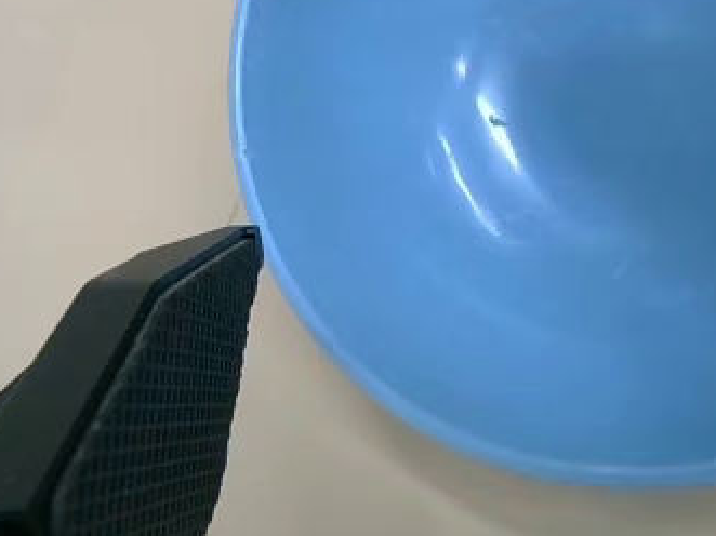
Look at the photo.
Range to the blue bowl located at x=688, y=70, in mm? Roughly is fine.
163 mm
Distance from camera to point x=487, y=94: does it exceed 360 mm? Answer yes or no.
no
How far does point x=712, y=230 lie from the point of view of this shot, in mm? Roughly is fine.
156 mm
